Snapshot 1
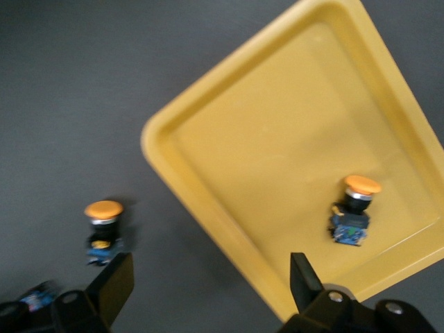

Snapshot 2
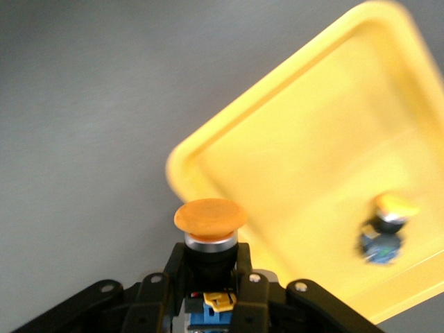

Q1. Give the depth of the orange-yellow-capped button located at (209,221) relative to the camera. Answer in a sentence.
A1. Seen from the camera, the orange-yellow-capped button located at (209,221) lies at a depth of 5.6 inches.

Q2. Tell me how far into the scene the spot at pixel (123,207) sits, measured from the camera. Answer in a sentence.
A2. The distance between the lens and the spot at pixel (123,207) is 13.1 inches.

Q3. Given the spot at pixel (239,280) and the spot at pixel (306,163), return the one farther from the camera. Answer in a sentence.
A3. As for the spot at pixel (239,280) and the spot at pixel (306,163), the farther away is the spot at pixel (306,163).

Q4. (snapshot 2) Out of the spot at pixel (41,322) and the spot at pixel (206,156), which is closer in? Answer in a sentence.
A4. Between the spot at pixel (41,322) and the spot at pixel (206,156), the one that comes first in depth is the spot at pixel (41,322).

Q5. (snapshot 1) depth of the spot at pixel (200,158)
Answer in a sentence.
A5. The distance from the camera to the spot at pixel (200,158) is 12.8 inches.

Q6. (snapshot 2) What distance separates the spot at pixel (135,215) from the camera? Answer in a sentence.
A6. The range from the camera to the spot at pixel (135,215) is 13.2 inches.

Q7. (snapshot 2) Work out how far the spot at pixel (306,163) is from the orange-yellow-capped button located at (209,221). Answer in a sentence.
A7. The 3D distance between the spot at pixel (306,163) and the orange-yellow-capped button located at (209,221) comes to 7.6 inches.

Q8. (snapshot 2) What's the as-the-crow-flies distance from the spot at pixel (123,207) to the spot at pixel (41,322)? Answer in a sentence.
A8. The 3D distance between the spot at pixel (123,207) and the spot at pixel (41,322) comes to 9.9 inches.

